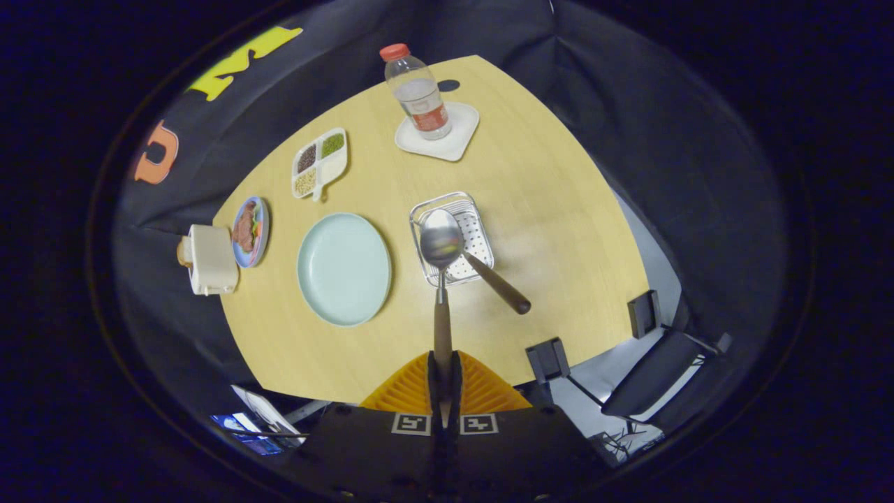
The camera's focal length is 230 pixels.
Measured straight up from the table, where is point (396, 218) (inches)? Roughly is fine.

0 in.

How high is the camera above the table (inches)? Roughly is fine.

12 in.

